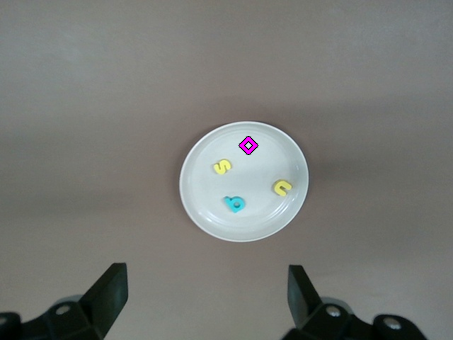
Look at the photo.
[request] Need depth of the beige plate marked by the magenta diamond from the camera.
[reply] 0.419 m.
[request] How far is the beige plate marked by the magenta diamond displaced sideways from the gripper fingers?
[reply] 0.043 m to the right.
